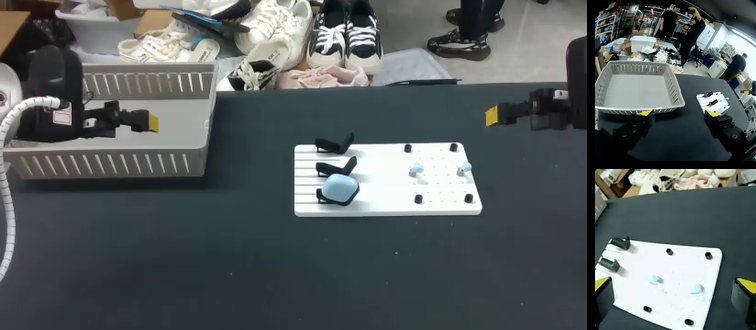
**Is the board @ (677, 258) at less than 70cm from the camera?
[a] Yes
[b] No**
a

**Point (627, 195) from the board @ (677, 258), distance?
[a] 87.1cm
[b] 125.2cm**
a

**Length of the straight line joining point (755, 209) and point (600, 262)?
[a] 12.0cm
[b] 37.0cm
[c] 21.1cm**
b

